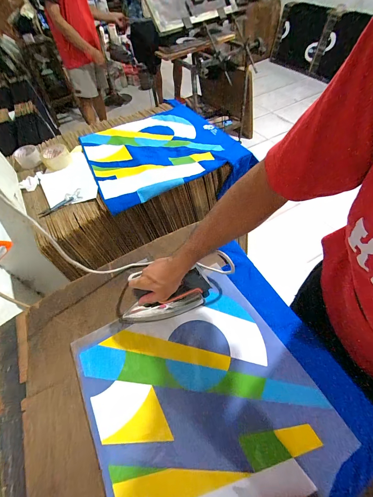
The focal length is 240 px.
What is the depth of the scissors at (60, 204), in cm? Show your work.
Opposite edges: (38, 215), (80, 193)
Actual span across the line of sight: about 15.6 cm
Apparent span = sqrt((80 - 38)^2 + (215 - 193)^2) = 47 px
Depth = focal length * actual span / apparent span = 240 * 15.6 / 47 = 79.7 cm
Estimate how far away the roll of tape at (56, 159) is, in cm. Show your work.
Opposite edges: (41, 158), (71, 158)
Actual span across the line of sight: about 11.4 cm
Apparent span = 71 - 41 = 30 px
Depth = focal length * actual span / apparent span = 240 * 11.4 / 30 = 91.2 cm
